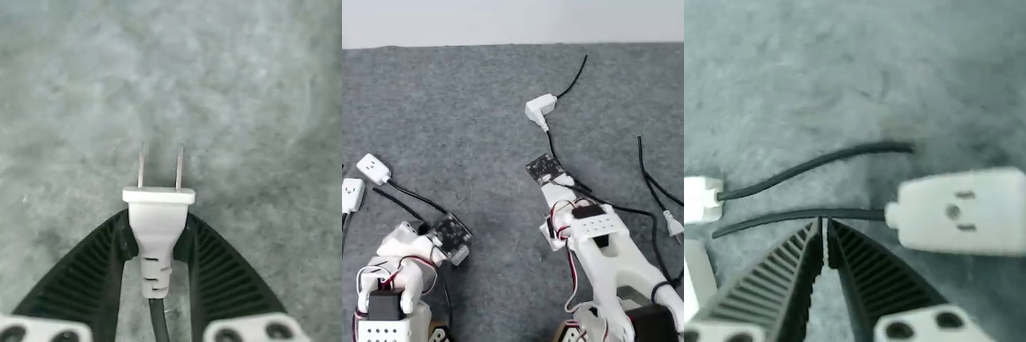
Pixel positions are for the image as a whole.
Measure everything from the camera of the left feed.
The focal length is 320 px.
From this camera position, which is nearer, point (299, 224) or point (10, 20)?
point (10, 20)

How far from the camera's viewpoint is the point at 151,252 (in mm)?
114

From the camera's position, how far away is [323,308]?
134 millimetres

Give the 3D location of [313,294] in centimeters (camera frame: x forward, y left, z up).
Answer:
(13.2, -5.9, -5.1)

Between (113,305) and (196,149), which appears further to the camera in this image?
(196,149)

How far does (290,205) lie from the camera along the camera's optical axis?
0.405 ft

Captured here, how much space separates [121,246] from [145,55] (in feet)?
0.212

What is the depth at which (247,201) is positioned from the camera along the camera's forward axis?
0.401 feet

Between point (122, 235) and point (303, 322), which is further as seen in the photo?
point (303, 322)

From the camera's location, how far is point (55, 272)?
91mm

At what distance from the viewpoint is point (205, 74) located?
11.1cm

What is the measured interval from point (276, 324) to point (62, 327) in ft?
0.161

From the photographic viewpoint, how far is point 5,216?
0.119 meters

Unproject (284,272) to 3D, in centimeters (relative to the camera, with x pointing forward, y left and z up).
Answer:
(12.9, -4.6, -4.1)

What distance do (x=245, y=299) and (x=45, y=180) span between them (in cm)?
7.8

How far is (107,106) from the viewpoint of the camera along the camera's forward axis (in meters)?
0.112
